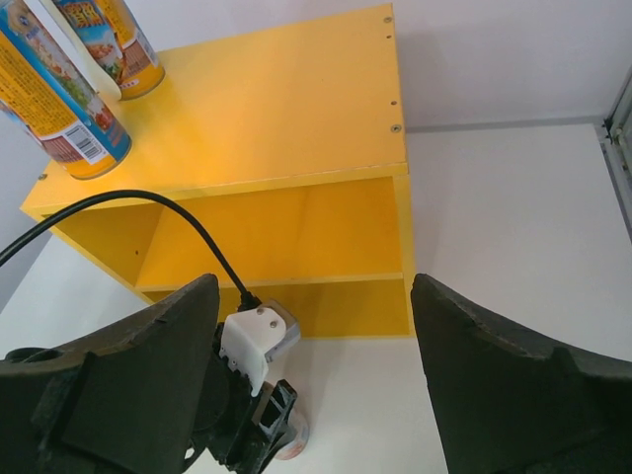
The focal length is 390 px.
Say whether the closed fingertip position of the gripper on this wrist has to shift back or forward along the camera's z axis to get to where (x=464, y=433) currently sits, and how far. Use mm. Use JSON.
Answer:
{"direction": "back", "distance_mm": 52}

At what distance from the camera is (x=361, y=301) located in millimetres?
589

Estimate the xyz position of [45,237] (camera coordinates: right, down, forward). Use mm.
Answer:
(-643, 2, 898)

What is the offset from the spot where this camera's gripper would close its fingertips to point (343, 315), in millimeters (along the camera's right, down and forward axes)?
(38, 102, 435)

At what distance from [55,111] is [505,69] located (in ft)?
2.259

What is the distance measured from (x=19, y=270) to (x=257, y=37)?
2.584 feet

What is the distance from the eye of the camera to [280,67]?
38.1 centimetres

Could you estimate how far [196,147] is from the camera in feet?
1.111

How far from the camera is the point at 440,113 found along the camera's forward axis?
776 millimetres

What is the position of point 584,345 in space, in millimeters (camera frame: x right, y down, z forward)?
(342, 140, 493)

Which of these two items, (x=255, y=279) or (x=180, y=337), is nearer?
(x=180, y=337)

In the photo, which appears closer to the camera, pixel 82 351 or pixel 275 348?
pixel 82 351

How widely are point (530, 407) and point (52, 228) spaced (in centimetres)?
42.4

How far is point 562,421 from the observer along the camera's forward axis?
0.060 m

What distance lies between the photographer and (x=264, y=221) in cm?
48.1

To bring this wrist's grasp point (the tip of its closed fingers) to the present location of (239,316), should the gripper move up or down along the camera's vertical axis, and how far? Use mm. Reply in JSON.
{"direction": "down", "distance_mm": 52}

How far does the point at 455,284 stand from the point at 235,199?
34.7 centimetres

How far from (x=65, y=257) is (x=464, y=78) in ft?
2.898

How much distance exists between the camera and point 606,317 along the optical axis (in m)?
0.505

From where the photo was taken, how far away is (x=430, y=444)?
468 mm

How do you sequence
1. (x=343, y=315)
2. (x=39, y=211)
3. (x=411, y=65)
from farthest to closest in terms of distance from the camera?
(x=411, y=65) → (x=343, y=315) → (x=39, y=211)

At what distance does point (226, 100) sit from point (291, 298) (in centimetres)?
34.4

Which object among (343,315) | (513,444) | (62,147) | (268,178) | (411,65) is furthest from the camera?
(411,65)

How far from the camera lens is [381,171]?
279 mm

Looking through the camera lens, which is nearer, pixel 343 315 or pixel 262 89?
pixel 262 89

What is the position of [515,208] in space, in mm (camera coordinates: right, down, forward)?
(325, -46, 634)

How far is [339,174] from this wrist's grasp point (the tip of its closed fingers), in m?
0.149
